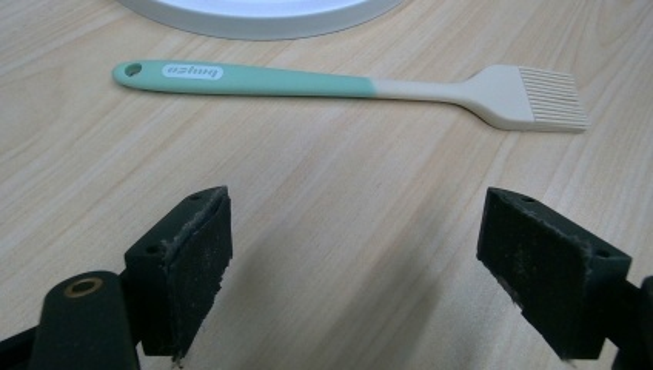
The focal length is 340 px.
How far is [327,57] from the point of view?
0.155 metres

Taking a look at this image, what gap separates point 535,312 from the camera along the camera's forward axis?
75mm

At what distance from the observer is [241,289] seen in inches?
4.35

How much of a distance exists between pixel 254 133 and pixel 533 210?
3.95 inches

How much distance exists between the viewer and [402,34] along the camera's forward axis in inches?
6.53

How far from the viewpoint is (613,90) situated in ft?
0.526

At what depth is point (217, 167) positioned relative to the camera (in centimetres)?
12.8

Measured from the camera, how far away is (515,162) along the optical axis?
13.9 centimetres

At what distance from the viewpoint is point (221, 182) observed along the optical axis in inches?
4.93

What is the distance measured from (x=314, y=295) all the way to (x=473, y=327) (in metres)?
0.054

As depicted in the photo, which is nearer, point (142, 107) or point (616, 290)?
point (616, 290)

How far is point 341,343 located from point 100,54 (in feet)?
0.511

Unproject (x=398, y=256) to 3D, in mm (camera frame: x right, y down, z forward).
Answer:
(25, 25, 119)

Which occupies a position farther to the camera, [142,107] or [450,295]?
[142,107]

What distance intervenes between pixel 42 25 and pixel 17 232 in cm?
10.0

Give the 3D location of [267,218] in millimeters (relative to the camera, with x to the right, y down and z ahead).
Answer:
(-22, 12, 121)

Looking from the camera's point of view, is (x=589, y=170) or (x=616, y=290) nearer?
(x=616, y=290)

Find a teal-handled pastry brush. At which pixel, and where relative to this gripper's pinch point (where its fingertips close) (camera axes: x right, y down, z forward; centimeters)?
[254, 79], offset (-3.9, -5.1, 2.5)
